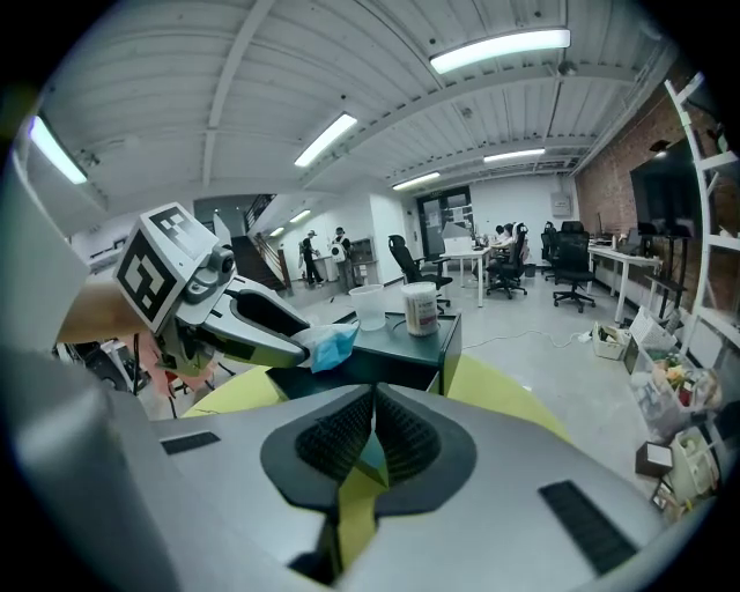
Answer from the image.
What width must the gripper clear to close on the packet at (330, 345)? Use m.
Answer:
0.055 meters.
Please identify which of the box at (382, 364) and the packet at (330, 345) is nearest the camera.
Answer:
The packet.
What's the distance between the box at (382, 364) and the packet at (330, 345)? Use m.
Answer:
0.120 meters.
